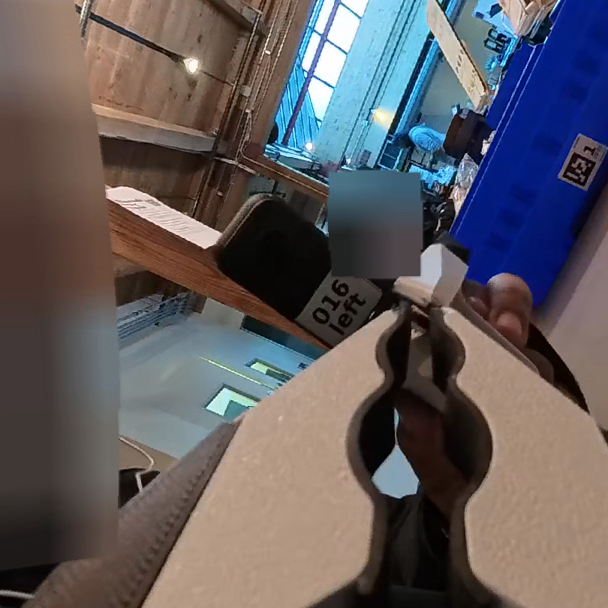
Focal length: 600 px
viewer distance to the spot at <461, 173>:
2.5 m
the spot at <323, 377> depth (from camera):
0.1 m
Euclidean the spot at <173, 225>–the spot at <461, 173>:
1.1 m
deeper object, the spot at <232, 443> vs the spot at <173, 225>:
The spot at <173, 225>
